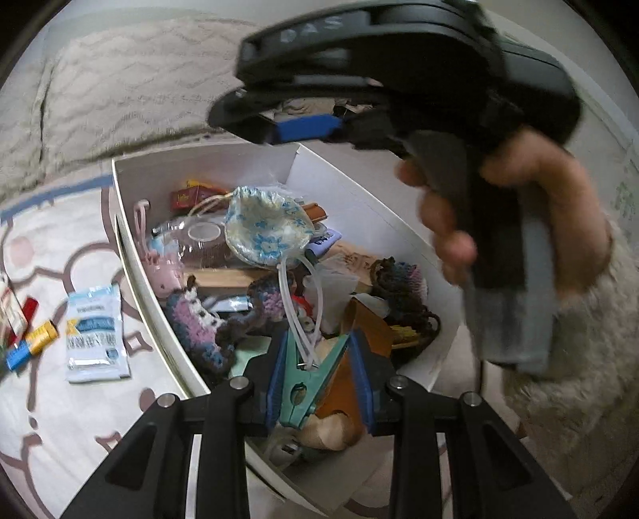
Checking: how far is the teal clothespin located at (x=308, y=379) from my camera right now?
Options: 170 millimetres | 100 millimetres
100 millimetres
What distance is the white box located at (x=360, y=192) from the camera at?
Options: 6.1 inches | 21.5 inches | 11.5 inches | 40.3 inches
11.5 inches
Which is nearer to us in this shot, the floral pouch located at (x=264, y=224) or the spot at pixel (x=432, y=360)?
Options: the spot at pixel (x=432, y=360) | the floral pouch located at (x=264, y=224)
the spot at pixel (x=432, y=360)
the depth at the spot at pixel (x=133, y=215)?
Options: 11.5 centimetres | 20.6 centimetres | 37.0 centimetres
20.6 centimetres
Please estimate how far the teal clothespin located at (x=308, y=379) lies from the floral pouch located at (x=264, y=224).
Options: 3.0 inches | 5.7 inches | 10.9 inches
5.7 inches
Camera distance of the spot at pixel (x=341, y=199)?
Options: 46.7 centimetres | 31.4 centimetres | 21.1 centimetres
31.4 centimetres
